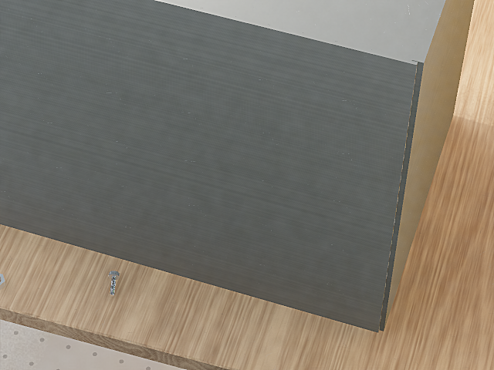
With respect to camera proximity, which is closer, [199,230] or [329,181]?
[329,181]

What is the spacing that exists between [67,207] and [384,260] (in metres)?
0.349

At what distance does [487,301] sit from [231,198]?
0.323m

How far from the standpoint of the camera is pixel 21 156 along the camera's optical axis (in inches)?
55.72

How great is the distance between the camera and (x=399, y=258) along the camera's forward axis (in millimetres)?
1405

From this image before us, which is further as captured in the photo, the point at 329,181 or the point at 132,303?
the point at 132,303

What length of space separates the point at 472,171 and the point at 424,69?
47.7 centimetres

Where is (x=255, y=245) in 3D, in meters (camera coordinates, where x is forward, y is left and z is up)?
(1.403, -0.009, -0.062)

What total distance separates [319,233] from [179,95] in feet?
0.693

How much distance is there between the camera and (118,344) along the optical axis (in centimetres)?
146.7

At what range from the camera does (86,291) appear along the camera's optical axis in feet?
4.894

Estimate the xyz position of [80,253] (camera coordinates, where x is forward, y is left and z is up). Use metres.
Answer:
(1.521, 0.183, -0.075)

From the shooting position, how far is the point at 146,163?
1.350m

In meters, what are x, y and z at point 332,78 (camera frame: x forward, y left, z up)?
(1.157, -0.071, 0.090)

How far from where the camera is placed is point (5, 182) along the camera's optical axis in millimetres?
1467

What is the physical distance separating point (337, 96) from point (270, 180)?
15.9 centimetres

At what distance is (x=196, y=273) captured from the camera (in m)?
1.487

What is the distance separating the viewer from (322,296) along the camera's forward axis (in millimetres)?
1439

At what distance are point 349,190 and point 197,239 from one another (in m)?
0.219

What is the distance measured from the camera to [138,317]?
1.472 m

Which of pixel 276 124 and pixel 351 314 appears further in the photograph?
pixel 351 314
